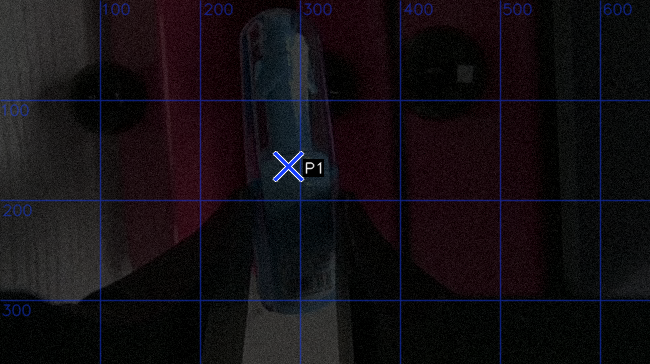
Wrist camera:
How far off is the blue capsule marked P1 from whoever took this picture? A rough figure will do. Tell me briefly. Roughly 14 cm.
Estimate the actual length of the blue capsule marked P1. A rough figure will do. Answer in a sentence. I'd guess 9 cm.
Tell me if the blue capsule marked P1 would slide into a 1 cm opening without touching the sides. Nope.
